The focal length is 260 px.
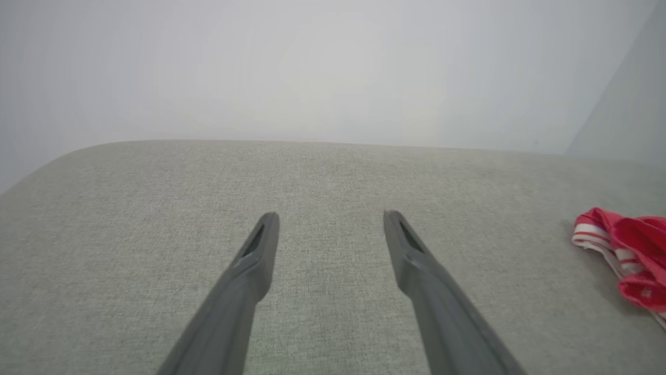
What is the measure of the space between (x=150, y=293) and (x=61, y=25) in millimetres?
502

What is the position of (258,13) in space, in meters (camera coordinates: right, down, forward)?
(-0.119, -0.277, 0.405)

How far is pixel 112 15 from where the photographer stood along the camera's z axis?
0.390 m

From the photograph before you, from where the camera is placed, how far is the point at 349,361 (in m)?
0.148

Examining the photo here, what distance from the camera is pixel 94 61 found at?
1.400 ft

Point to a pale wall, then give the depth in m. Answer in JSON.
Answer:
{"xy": [334, 65], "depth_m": 0.477}

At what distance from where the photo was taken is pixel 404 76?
0.504 metres

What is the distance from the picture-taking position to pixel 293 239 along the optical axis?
0.214 meters

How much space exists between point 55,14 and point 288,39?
36.5 centimetres

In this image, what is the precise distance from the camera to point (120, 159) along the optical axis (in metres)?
0.313

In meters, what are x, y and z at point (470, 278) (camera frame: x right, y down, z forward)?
(0.100, 0.067, 0.194)

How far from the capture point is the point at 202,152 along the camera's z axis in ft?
1.091

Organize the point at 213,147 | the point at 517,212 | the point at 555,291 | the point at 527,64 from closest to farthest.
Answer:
the point at 555,291
the point at 517,212
the point at 213,147
the point at 527,64

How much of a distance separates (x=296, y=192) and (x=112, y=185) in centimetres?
18.9

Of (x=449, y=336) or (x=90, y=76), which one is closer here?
(x=449, y=336)

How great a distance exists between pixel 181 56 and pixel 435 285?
0.531 meters

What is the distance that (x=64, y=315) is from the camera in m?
0.158

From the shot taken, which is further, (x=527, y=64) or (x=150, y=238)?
(x=527, y=64)
